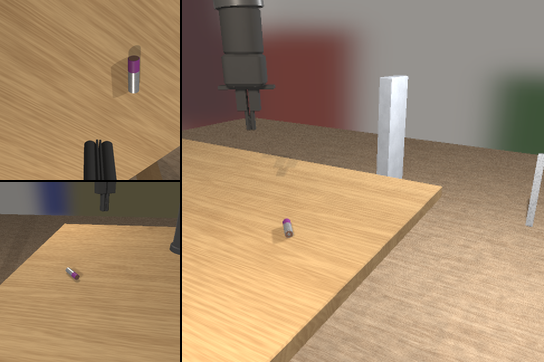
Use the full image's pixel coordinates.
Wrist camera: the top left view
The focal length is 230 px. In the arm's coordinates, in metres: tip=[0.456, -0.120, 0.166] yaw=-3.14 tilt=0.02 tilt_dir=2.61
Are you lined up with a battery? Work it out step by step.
Battery: at (133, 74)
Where the gripper would land: (89, 28)
Gap right in the picture ~ 0.058 m
Gap up in the picture ~ -0.052 m
Picture right, in the arm's axes = (cos(yaw), sin(yaw)) = (cos(-3.14), sin(-3.14)) = (-1.000, -0.002)
Picture up, in the arm's axes = (-sin(yaw), cos(yaw)) = (0.002, -1.000)
Move = gap right * picture right + gap up * picture up = 0.058 * (-1.000, -0.002) + (-0.052) * (0.002, -1.000) = (-0.058, 0.052) m
Target = tip + move = (0.456, -0.120) + (-0.058, 0.052) = (0.398, -0.068) m
Length of the move = sqrt((-0.058)**2 + 0.052**2) = 0.078 m
Lined up (within 0.02 m)? 0.078 >= 0.02, so no
